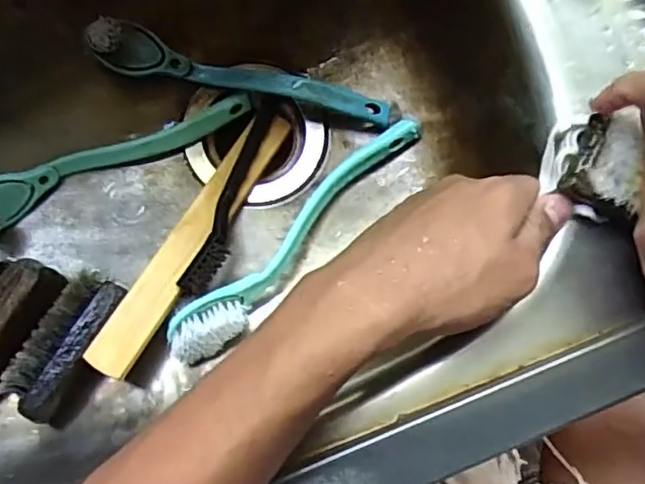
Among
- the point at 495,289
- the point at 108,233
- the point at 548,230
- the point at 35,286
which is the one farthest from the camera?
the point at 108,233

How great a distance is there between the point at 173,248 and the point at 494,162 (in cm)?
22.5

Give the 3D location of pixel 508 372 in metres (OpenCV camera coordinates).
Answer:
(0.096, 0.067, 0.299)

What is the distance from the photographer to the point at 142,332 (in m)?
0.370

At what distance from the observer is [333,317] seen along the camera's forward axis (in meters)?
0.235

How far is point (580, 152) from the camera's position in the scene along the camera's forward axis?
304 millimetres

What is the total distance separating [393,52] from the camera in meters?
0.436

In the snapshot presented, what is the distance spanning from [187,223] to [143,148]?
0.228 feet

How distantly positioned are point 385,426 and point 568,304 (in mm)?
119

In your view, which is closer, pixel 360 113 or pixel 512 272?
pixel 512 272

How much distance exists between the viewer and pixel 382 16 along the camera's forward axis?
0.429 meters

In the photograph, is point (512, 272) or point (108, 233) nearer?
point (512, 272)

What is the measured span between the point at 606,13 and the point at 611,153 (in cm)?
9.7

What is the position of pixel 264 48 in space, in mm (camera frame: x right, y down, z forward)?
(-46, -154, 448)

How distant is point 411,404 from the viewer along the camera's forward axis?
29.5 centimetres

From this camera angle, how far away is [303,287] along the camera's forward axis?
0.258m

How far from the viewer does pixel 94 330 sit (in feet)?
1.221

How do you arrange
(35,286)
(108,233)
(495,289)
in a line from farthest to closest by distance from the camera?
(108,233), (35,286), (495,289)

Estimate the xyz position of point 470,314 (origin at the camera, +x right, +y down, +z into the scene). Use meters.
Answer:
(0.067, 0.033, 0.260)

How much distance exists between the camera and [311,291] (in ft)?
0.822

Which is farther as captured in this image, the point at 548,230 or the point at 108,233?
the point at 108,233

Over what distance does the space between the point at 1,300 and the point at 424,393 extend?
0.917 feet

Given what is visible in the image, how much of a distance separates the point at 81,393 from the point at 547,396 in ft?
0.953
